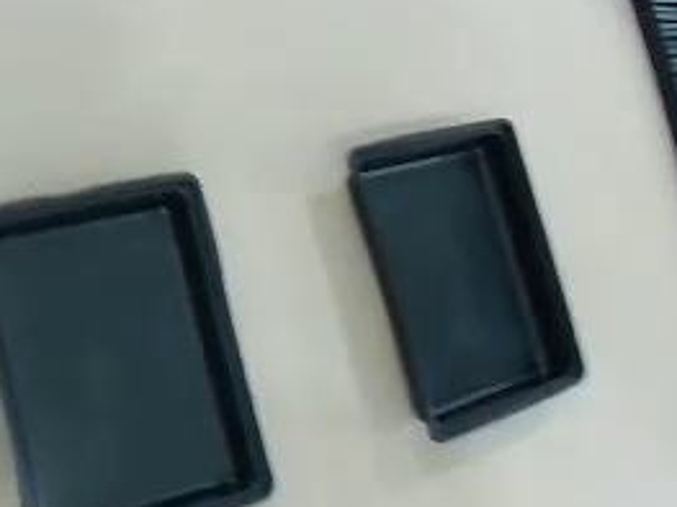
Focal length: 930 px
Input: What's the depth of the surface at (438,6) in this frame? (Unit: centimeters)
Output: 65.8 cm
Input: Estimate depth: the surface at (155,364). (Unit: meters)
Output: 0.511 m
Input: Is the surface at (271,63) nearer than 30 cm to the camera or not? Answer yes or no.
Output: no
